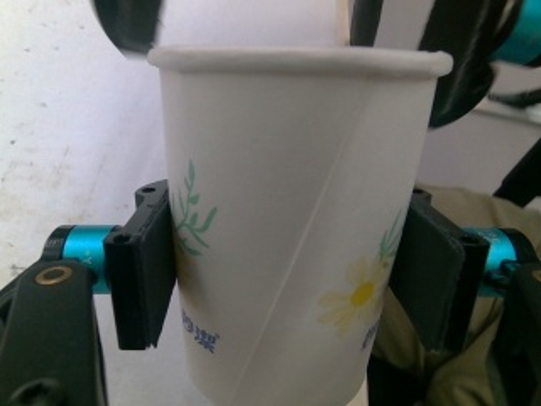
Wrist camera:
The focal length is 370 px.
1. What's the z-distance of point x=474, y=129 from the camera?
1.214 metres
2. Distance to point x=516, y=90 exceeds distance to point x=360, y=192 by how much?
1.226 metres
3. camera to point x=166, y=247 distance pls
0.088 metres
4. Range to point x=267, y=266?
0.074 metres
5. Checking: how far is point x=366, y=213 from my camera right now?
0.073 metres
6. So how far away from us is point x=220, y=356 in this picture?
0.087 metres
